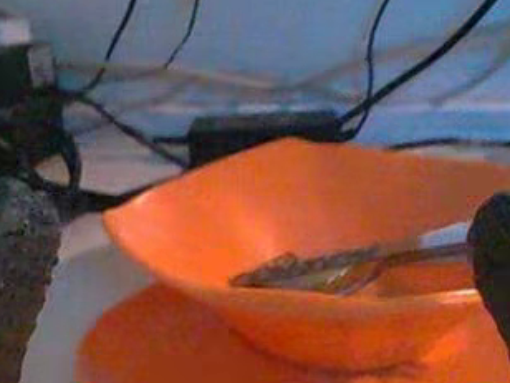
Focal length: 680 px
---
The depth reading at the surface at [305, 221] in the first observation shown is 36.9 cm.
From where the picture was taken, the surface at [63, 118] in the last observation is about 64.5 cm away.
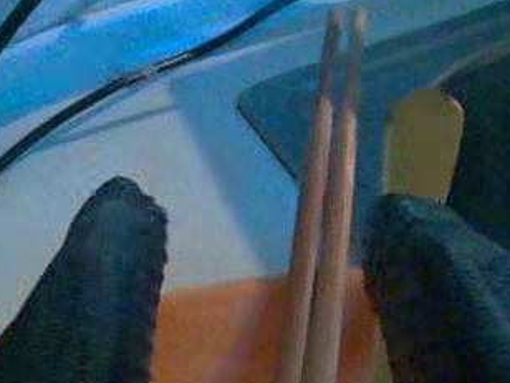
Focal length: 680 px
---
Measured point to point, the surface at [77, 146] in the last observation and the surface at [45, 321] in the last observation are 27.5 cm apart.
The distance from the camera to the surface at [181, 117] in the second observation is 33.8 cm.
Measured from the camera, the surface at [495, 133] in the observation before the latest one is 58.2 cm away.
